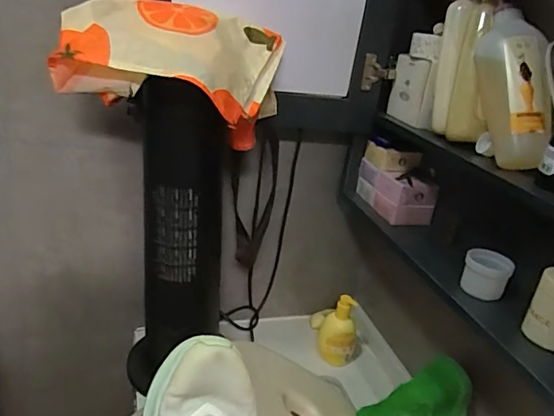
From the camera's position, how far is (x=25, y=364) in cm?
99.4

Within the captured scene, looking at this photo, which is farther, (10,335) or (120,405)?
(120,405)

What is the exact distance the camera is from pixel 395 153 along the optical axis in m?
0.907

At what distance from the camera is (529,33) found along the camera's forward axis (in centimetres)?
63.7

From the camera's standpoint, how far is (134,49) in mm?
591

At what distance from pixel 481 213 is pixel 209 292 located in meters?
0.471

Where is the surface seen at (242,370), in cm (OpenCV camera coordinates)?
(-3.2, 14.9, 43.9)

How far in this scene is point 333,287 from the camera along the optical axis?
1.137 metres

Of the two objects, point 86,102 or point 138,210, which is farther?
point 138,210

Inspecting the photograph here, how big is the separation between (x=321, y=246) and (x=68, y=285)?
0.554 m

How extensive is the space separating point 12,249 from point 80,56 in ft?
1.631

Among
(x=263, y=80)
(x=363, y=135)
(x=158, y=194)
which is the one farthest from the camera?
(x=363, y=135)

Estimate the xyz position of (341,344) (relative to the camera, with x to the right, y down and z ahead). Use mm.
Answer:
(134, 285, 1006)

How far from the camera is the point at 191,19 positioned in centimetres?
66.8

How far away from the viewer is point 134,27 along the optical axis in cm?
61.9

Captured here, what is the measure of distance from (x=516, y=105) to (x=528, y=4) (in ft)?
0.504

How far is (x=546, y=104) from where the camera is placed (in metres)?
0.615

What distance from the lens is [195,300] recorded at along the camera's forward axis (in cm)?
83.0

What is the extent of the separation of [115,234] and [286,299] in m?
0.442

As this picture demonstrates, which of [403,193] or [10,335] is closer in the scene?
[403,193]

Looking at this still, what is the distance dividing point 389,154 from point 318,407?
1.526ft

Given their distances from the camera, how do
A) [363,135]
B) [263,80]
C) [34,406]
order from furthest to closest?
[34,406] → [363,135] → [263,80]

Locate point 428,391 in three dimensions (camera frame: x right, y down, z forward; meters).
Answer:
(0.222, 0.269, 0.709)
